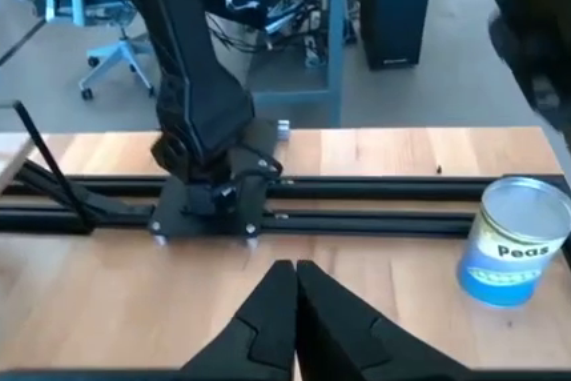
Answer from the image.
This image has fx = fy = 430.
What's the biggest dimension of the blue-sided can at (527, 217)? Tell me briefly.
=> It measures roughly 11.5 cm.
